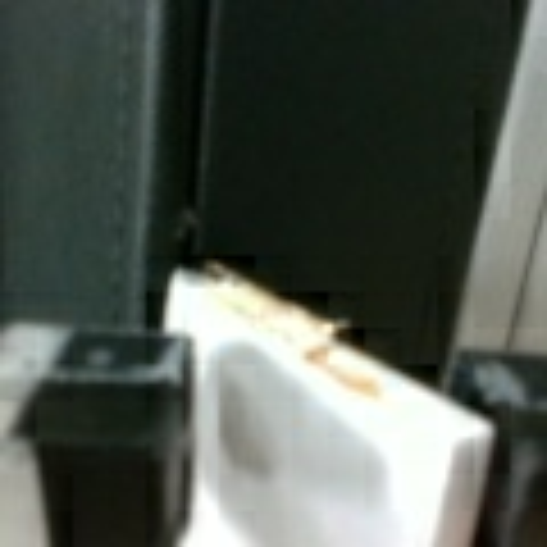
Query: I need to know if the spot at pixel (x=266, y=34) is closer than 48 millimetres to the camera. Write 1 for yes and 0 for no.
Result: 0
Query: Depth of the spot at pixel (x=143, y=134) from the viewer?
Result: About 7.1 centimetres from the camera.
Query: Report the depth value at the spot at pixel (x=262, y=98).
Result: Maybe 7.2 centimetres.
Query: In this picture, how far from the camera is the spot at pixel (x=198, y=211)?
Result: I'd estimate 7.4 centimetres.
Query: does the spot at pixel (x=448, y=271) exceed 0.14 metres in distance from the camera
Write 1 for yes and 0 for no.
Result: 0
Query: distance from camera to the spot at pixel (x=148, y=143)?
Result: Looks like 7.1 centimetres.
